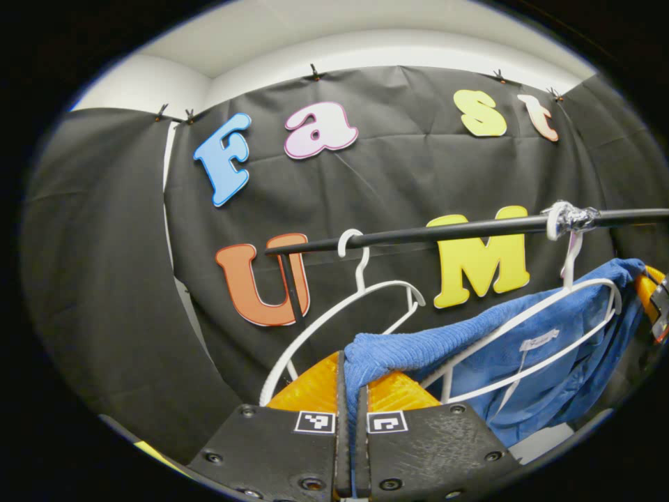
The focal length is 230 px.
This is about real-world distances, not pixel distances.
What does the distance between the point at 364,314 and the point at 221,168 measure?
636 mm

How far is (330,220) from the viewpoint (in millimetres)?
571

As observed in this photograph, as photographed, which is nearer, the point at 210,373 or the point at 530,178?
the point at 530,178

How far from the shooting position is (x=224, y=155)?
56.8 centimetres

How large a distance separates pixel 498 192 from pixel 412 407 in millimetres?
659

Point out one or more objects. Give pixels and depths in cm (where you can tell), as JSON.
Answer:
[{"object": "blue ribbed cotton garment", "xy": [534, 357]}, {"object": "white wire hanger", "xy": [523, 328]}, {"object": "black metal rail", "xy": [467, 229], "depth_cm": 17.5}]

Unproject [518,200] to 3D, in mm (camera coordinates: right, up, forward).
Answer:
(534, 177, 475)

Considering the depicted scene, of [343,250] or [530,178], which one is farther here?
[530,178]

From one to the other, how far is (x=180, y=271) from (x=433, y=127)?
91.5cm

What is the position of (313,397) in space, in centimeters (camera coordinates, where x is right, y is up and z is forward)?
(-1.1, -7.4, 8.0)

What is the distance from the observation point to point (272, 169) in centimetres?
56.6

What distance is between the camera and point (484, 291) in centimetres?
50.5

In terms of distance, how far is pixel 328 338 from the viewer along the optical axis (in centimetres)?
57.8

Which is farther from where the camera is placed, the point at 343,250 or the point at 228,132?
the point at 228,132

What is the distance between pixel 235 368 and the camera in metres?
0.638

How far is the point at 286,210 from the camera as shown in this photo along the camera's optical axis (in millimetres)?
581

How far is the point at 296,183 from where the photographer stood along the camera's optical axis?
56.6 centimetres

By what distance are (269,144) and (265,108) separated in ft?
0.529
